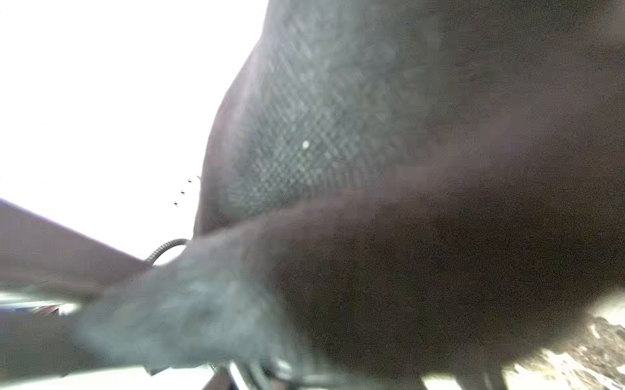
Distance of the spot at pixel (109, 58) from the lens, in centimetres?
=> 32.8 centimetres
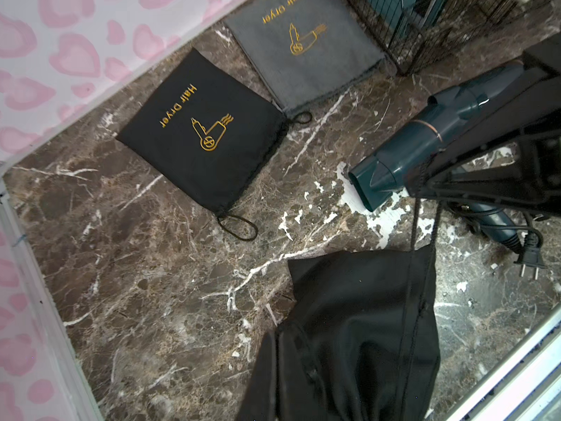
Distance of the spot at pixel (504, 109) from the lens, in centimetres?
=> 12.4 centimetres
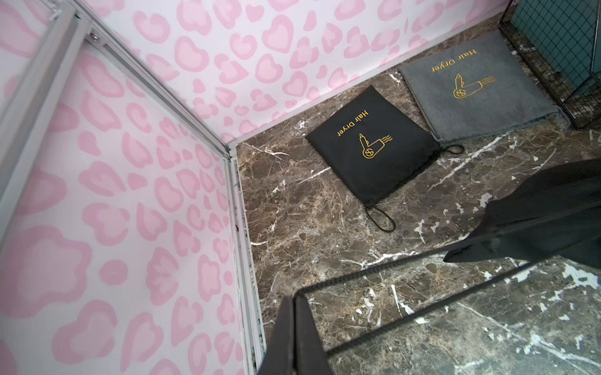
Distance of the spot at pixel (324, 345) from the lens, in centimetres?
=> 40.0 centimetres
